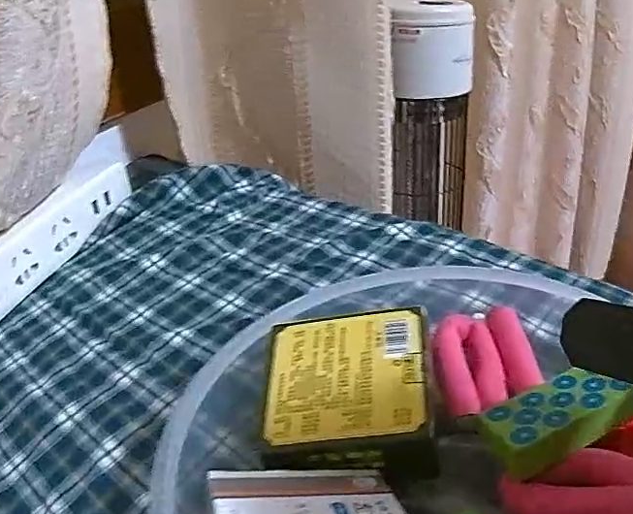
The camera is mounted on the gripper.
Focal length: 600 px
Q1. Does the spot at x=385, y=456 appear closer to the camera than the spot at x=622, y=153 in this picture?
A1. yes

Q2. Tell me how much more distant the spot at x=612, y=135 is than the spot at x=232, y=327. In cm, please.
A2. It's 94 cm deeper.

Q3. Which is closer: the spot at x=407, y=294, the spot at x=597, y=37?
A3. The spot at x=407, y=294 is closer to the camera.

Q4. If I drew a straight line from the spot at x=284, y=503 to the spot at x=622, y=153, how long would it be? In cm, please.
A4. The distance is about 139 cm.

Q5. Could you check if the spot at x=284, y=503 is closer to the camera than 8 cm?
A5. no

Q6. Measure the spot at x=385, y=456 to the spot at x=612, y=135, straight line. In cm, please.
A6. They're about 129 cm apart.

